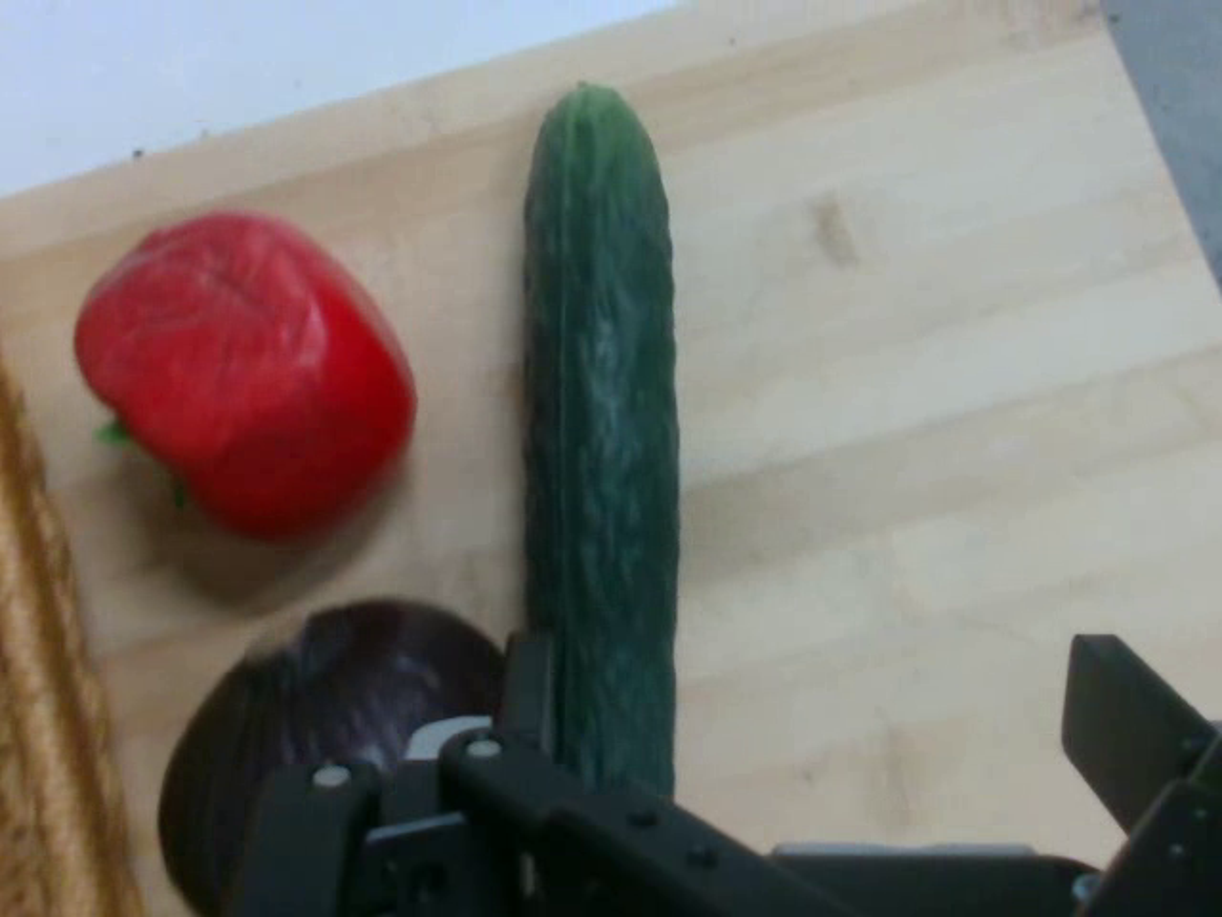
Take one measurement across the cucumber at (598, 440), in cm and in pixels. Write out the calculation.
Actual span ≈ 3.8 cm
Opposite edges: (526, 440), (678, 440)
Span in pixels = 678 - 526 = 152 px
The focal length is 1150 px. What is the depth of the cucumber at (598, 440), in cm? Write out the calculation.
Depth = focal length · actual span / span in pixels = 1150 · 3.8 / 152 = 28.8 cm
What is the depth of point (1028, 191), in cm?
32.7
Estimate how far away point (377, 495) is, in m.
0.318
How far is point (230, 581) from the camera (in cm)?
31.5
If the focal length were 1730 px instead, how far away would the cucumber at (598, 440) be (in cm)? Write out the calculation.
Depth = focal length · actual span / span in pixels = 1730 · 3.8 / 152 = 43.2 cm
